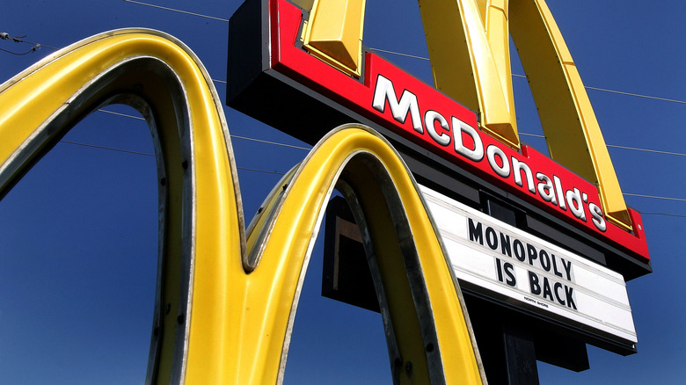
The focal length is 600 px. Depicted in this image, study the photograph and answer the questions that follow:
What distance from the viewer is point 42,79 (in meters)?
2.26

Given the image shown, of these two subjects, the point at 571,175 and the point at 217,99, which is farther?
the point at 571,175

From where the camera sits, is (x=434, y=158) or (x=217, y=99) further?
(x=434, y=158)

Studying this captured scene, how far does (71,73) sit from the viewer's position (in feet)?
7.70

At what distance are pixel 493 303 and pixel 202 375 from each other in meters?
3.51

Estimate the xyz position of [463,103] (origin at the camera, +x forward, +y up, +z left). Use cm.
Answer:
(666, 98, -133)

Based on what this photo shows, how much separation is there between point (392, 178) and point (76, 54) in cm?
185

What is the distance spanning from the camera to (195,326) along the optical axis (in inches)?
94.3

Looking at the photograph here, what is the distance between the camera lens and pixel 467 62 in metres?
6.68

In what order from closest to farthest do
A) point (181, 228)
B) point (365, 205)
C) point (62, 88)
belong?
point (62, 88) < point (181, 228) < point (365, 205)

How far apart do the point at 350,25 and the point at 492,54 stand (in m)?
2.42

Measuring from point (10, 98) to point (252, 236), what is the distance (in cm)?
123

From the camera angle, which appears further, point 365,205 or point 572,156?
point 572,156

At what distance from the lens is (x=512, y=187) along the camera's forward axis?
627 cm

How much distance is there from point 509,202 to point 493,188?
300 millimetres

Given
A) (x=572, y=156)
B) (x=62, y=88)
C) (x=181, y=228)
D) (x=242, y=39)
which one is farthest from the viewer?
(x=572, y=156)

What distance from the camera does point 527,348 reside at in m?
5.44

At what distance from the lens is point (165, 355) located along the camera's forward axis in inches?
96.4

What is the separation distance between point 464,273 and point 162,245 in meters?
3.05

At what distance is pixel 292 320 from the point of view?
8.77ft

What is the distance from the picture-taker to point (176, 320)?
2.47 meters

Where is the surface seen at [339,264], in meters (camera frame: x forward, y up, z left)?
(4.99, -0.59, 0.03)

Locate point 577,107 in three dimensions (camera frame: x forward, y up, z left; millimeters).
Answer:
(8156, 1145, -3163)
